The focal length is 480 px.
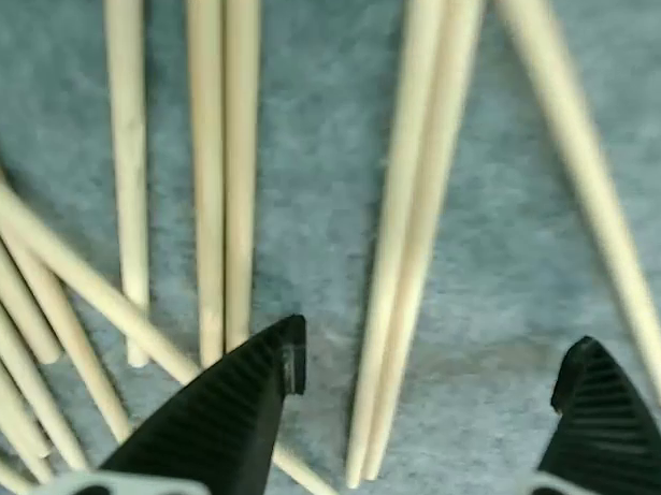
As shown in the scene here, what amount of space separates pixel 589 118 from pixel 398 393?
0.278 feet

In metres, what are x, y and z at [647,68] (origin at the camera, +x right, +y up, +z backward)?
(0.057, 0.032, -0.086)

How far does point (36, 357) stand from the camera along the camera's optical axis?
14.2cm

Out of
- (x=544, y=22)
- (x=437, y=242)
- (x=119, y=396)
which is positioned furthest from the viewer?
(x=119, y=396)

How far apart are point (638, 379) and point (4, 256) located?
6.44 inches

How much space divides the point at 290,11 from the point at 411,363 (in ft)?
0.297

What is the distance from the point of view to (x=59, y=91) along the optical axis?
0.319 ft

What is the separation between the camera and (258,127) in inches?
3.84

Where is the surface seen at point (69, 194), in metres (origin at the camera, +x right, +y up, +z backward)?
(-0.059, 0.012, -0.110)

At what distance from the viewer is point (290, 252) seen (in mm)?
113

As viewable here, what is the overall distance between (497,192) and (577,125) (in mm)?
19

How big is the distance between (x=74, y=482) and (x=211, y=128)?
2.49 inches

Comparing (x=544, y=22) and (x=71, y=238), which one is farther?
(x=71, y=238)

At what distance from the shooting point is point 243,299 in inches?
4.63

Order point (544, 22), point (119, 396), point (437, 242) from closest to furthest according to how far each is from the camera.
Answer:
point (544, 22), point (437, 242), point (119, 396)

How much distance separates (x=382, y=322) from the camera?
4.70 inches

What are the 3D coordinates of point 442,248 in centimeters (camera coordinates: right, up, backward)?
(2.5, 0.0, -10.9)

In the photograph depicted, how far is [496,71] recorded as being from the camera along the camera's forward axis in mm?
88

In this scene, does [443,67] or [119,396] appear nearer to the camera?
[443,67]

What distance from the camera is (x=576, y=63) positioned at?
86mm

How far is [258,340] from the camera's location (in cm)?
10.9

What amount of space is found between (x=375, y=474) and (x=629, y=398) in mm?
88
